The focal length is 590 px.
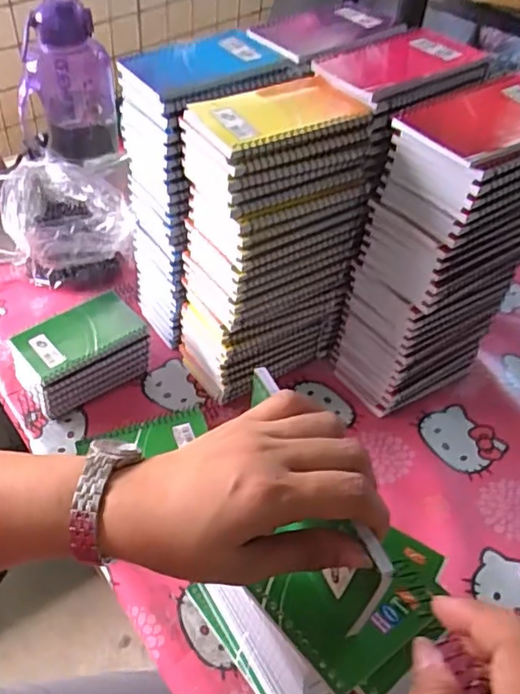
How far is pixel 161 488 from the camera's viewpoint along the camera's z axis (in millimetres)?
265

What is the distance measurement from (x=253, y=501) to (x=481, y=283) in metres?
0.413

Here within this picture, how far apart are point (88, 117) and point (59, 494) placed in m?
0.735

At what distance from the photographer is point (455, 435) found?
0.640 m

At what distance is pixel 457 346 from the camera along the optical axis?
0.654 meters

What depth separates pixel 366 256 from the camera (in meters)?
0.592

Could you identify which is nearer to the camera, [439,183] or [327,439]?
[327,439]

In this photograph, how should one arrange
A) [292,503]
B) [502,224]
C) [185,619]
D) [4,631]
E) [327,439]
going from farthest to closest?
[4,631] > [502,224] > [185,619] > [327,439] > [292,503]

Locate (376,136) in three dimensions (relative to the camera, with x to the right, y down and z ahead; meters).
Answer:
(0.093, -0.172, 0.545)

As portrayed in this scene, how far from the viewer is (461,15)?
1.039 meters

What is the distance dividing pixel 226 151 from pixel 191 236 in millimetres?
120

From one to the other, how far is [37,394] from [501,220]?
442 millimetres

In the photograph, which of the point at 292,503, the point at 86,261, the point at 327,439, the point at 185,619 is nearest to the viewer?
the point at 292,503

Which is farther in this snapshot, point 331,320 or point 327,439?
point 331,320

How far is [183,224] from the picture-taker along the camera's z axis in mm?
587

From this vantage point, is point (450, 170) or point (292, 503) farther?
point (450, 170)

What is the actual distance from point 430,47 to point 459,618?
0.526m

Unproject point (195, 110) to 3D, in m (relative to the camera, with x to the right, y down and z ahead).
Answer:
(-0.057, -0.191, 0.516)

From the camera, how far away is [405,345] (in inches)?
23.21

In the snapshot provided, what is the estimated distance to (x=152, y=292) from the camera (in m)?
0.720

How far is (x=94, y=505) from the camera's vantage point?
0.270m

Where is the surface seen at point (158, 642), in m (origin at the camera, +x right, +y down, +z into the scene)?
(-0.085, 0.250, 0.457)

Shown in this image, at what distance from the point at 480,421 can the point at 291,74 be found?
0.391 meters
